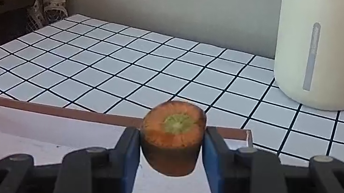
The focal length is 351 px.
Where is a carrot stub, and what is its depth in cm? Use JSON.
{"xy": [174, 142], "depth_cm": 13.3}
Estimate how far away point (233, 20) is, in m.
0.56
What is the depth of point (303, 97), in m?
0.38
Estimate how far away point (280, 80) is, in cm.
41.2
